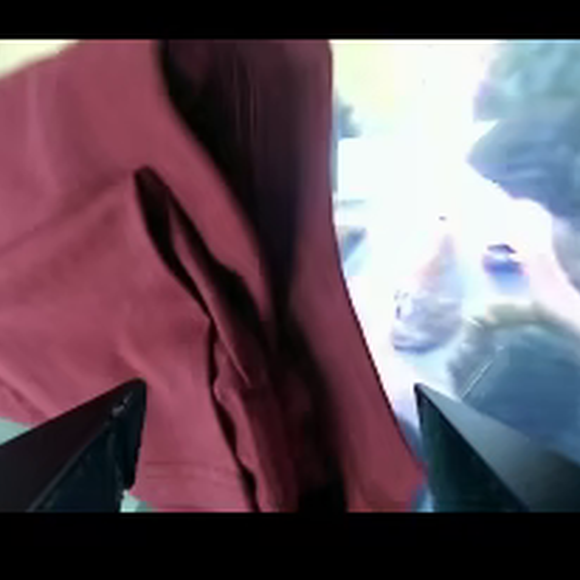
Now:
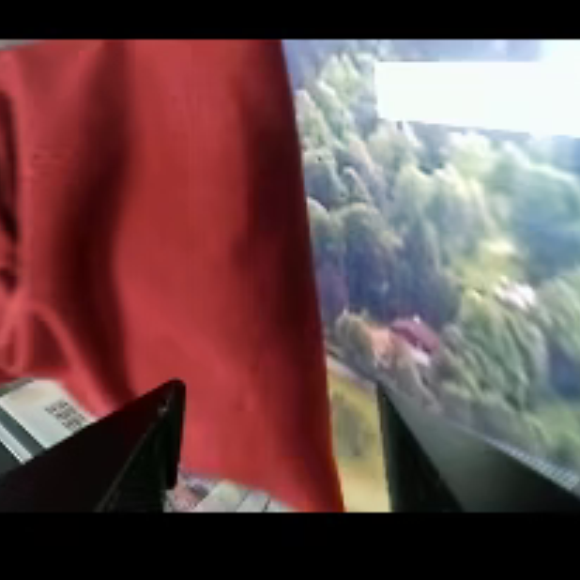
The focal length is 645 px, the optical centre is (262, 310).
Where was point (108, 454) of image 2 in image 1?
on the gripper
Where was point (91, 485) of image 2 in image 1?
on the gripper
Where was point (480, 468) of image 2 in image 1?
on the gripper
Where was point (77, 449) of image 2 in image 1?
on the gripper
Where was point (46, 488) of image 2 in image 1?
on the gripper
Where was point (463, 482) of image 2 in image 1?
on the gripper
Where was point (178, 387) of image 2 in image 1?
on the gripper
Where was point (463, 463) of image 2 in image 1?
on the gripper
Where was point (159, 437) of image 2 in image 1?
on the gripper
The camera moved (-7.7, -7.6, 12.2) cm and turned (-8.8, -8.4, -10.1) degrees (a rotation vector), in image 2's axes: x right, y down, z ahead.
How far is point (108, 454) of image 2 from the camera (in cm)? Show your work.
Same point in image 1: it moves with the camera, so can't triangulate
Estimated depth ≈ 12.0 cm
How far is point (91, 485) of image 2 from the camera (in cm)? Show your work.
Same point in image 1: it moves with the camera, so can't triangulate
Estimated depth ≈ 10.9 cm
